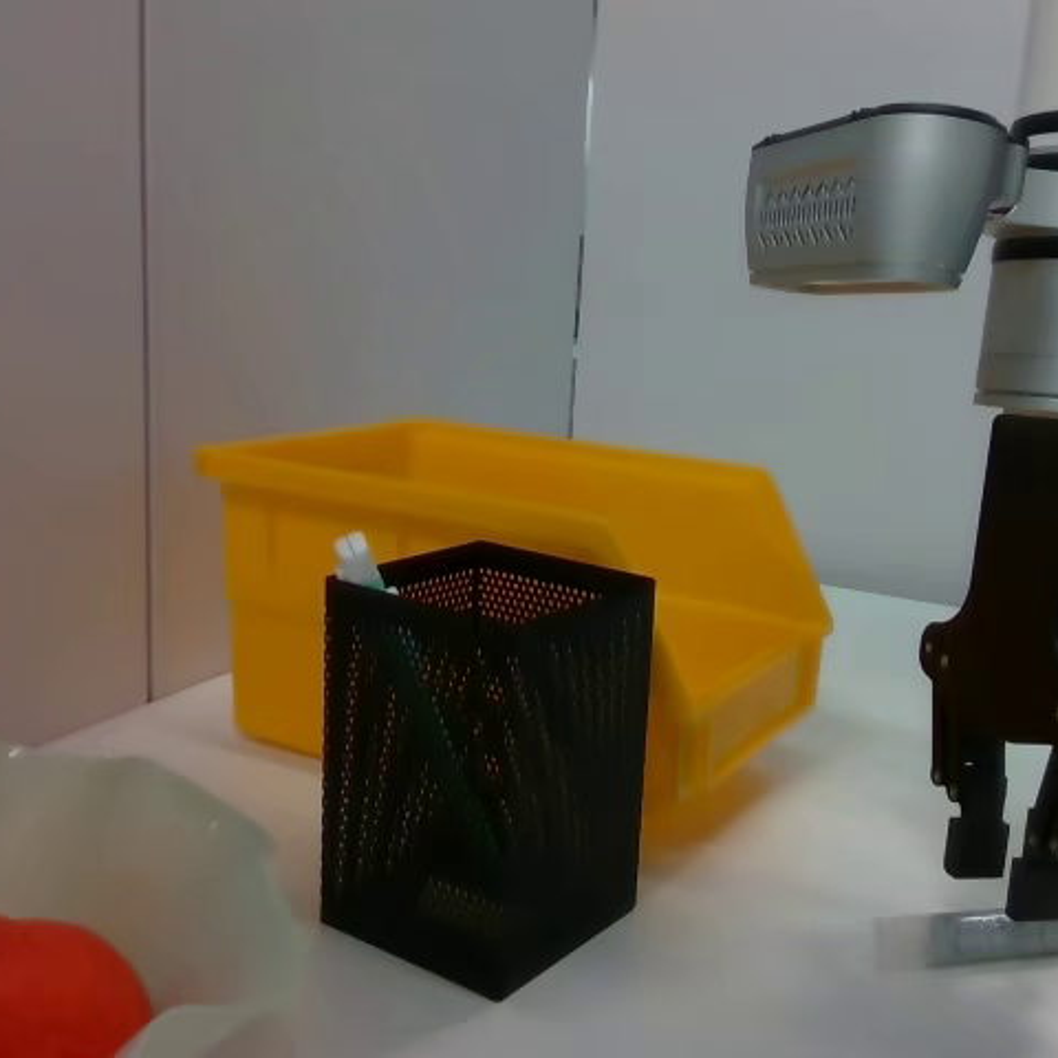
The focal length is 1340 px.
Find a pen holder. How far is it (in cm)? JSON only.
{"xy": [490, 684], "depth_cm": 35.9}
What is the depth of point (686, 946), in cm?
41.2
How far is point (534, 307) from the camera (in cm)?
84.5
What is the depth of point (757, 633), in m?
0.551
